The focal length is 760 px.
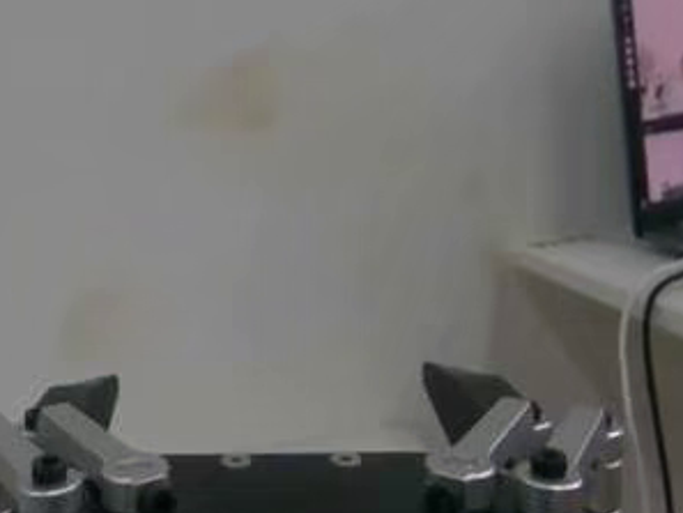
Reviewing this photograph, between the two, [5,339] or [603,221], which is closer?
[5,339]

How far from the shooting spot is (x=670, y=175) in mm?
683

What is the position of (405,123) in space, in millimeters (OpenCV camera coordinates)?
(57, -124, 709)

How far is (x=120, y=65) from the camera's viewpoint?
62.1 centimetres

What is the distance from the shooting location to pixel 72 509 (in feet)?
0.473

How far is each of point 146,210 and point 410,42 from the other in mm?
284

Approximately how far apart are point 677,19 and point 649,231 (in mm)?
182

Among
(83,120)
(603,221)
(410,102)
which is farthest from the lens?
(603,221)

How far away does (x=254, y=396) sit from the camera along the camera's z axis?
2.325 ft

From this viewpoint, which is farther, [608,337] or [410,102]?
[608,337]

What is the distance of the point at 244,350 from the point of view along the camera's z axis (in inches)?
27.52

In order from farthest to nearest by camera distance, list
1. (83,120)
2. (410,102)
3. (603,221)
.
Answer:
(603,221)
(410,102)
(83,120)

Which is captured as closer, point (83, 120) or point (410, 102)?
point (83, 120)

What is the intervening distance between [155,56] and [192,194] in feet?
0.406

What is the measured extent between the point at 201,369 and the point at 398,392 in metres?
0.194

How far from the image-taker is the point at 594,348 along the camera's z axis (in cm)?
80.7

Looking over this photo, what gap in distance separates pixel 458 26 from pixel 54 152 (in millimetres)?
384

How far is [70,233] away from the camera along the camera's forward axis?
2.075 ft

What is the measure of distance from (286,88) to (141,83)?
0.128 m

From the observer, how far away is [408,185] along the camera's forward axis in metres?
0.720

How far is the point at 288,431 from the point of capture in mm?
725

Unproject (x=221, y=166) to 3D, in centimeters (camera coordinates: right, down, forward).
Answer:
(-10.7, -8.0, 66.3)

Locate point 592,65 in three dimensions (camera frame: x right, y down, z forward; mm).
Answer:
(238, -185, 757)
